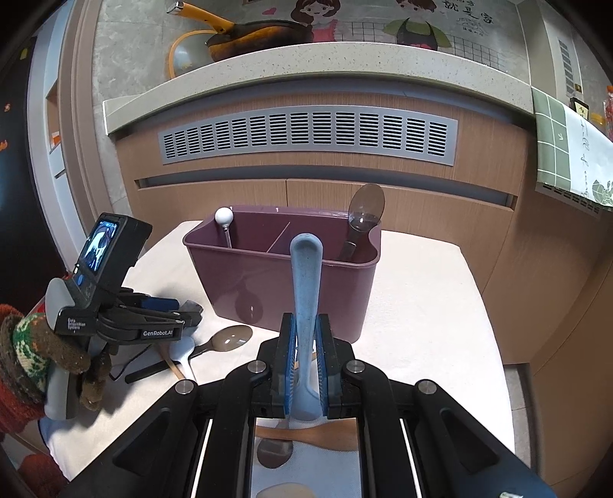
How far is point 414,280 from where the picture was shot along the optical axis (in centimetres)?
30.5

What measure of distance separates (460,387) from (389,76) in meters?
0.407

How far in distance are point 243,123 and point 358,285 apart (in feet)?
1.159

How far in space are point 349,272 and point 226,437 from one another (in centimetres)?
14.6

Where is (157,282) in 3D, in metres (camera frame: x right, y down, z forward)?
(-0.238, 0.036, 0.327)

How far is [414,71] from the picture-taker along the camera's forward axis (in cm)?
22.8

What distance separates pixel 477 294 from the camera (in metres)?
0.271

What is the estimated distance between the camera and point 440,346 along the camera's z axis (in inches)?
8.44

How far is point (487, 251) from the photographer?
1.193ft

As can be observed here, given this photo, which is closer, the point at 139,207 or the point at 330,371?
the point at 330,371

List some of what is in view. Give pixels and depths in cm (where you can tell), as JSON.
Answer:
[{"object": "clear brown spoon", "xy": [366, 208]}, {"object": "blue utensil handle", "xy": [305, 291]}, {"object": "white ball-tipped utensil", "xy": [224, 217], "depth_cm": 25.3}, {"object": "wooden utensil", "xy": [306, 436], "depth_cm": 15.3}, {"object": "purple utensil caddy", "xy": [284, 291], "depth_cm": 20.7}]

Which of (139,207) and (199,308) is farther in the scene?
(139,207)

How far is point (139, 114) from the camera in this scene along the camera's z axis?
1.169ft

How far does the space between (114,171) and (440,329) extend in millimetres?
801

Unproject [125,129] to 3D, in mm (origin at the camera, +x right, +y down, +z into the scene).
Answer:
(-474, -346, 413)

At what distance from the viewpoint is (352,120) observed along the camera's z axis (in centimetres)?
32.0

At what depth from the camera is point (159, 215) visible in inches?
21.23

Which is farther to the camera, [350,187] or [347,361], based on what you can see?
[350,187]
